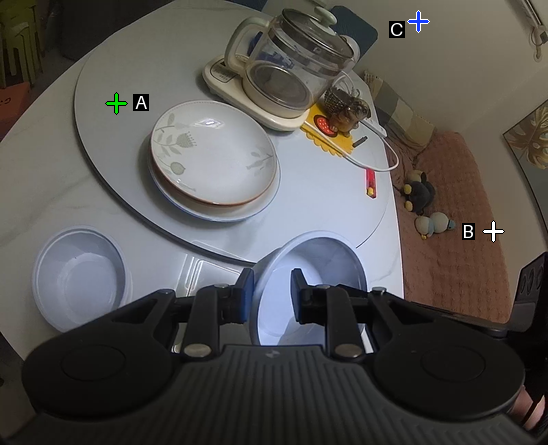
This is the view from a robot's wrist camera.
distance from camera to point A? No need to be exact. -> 35 centimetres.
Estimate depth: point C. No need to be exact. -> 112 centimetres.
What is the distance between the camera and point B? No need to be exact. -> 114 centimetres.
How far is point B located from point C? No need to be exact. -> 144 centimetres.
